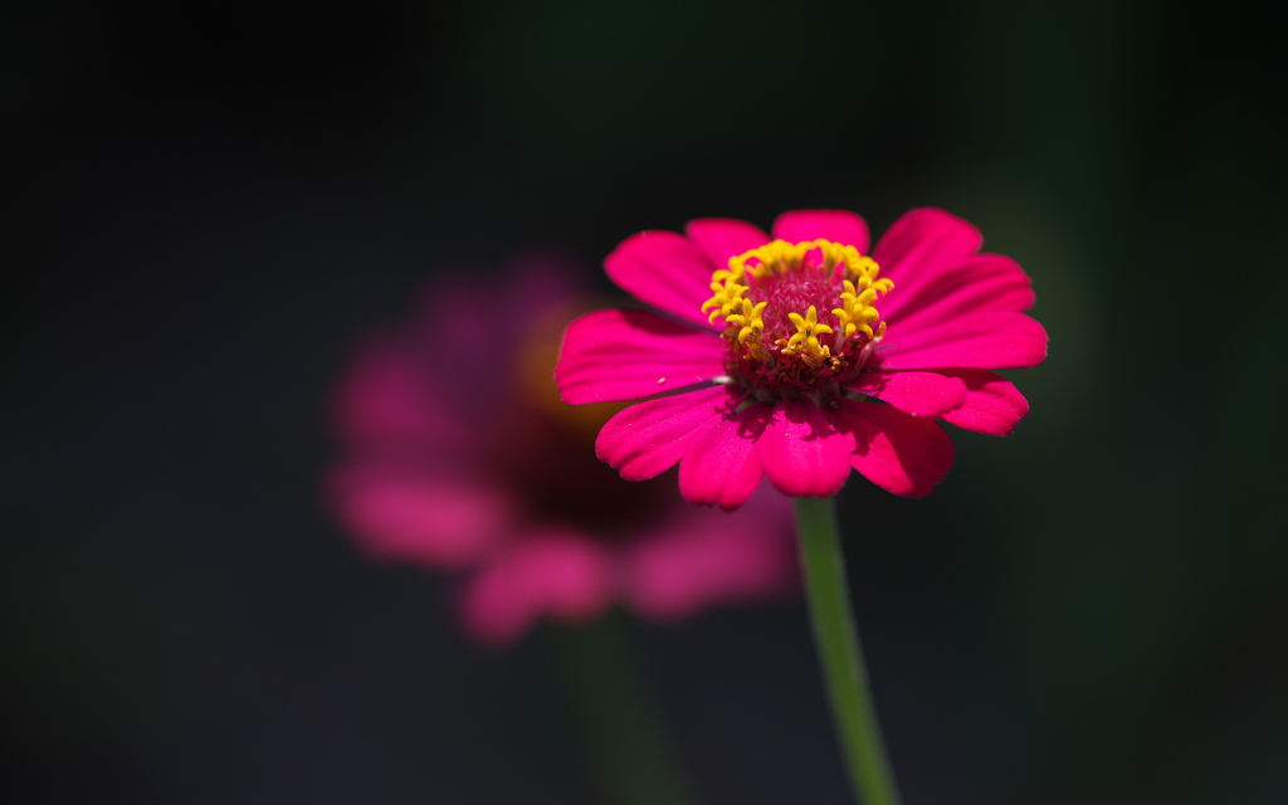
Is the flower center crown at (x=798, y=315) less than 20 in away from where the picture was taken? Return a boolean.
true

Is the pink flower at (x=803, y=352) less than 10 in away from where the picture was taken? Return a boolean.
true

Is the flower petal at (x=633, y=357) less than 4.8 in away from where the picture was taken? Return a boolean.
false

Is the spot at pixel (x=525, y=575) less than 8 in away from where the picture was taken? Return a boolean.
false

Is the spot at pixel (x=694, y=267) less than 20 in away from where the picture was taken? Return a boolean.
true

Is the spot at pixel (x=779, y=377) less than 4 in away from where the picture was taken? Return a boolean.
false

